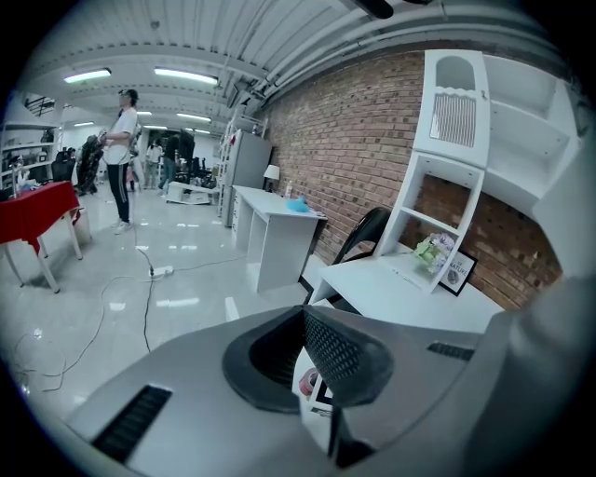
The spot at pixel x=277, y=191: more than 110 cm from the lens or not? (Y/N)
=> Y
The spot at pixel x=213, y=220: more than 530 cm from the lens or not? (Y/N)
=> N
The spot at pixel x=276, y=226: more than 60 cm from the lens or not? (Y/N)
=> Y
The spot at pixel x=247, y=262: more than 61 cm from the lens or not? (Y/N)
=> Y
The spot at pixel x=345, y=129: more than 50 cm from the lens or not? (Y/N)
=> Y
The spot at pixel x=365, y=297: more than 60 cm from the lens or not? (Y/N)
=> N
